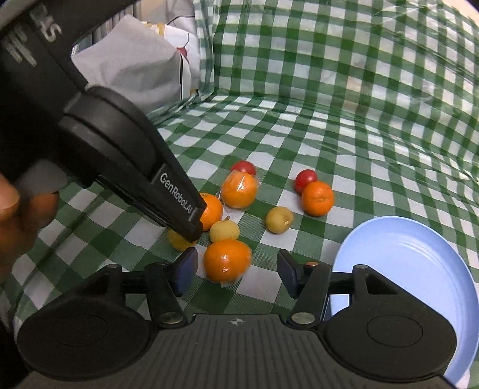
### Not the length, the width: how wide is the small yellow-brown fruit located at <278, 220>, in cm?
2.5 cm

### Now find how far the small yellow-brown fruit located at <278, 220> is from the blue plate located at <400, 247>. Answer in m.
0.145 m

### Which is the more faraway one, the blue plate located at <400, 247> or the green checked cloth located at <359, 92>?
the green checked cloth

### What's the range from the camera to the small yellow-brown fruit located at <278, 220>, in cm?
21.3 cm

